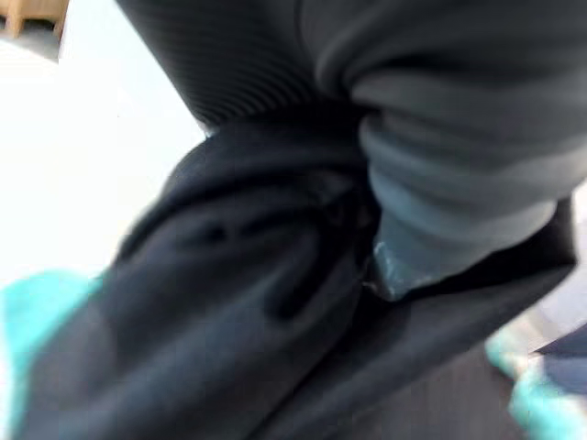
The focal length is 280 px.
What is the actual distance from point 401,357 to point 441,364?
0.017 m

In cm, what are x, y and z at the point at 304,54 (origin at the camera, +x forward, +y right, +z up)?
(8.2, 0.1, 5.1)

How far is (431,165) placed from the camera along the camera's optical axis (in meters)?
0.072

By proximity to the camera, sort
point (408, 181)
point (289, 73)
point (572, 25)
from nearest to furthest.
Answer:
1. point (572, 25)
2. point (408, 181)
3. point (289, 73)

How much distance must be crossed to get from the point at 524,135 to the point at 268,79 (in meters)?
0.093

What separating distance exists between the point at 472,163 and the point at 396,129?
0.020m

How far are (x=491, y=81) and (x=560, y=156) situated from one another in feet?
0.090

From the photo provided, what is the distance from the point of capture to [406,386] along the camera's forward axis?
0.095 m

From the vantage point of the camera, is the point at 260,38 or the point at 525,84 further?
the point at 260,38

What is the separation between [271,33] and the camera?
99mm

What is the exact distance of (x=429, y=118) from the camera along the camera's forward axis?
66 mm

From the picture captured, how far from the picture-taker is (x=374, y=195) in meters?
0.100

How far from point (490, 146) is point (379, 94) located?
29 mm

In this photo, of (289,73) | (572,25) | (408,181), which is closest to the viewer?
(572,25)

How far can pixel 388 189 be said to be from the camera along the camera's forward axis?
82 millimetres

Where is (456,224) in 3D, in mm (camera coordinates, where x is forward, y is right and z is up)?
(79, 44, 1)

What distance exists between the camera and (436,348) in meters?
0.095

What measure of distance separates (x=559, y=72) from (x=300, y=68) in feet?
0.255

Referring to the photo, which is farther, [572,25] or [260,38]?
[260,38]

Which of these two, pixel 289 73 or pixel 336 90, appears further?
pixel 289 73

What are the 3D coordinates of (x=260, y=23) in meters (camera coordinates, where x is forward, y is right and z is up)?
(0.100, -0.014, 0.074)

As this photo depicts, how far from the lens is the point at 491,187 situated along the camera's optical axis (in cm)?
7.0

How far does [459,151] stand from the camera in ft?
0.223
